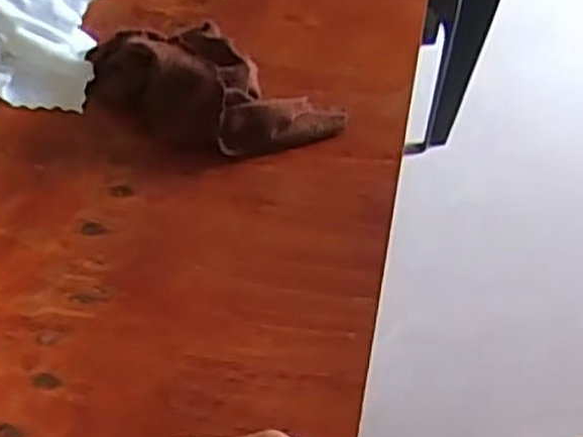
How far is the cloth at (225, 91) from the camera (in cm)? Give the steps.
Edges: (87, 56), (345, 124)
Real size ≈ 18.7 cm
Apparent size = √((345 - 87)² + (124 - 56)²) = 267 px
Focal length ≈ 780 px
Distance from the camera = focal length · real size / apparent size = 780 · 18.7 / 267 = 54.6 cm
